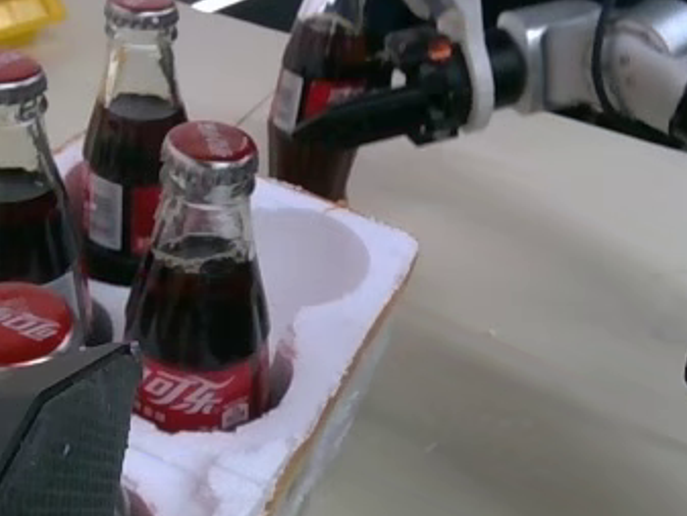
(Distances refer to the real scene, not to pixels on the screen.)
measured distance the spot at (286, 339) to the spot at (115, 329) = 7.6cm
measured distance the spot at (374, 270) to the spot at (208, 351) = 10.5cm
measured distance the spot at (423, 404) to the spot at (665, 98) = 19.3cm
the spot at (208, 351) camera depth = 25.6cm
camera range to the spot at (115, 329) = 33.2cm
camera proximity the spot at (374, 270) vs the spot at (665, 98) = The spot at (374, 270)
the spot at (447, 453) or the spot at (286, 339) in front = The spot at (286, 339)
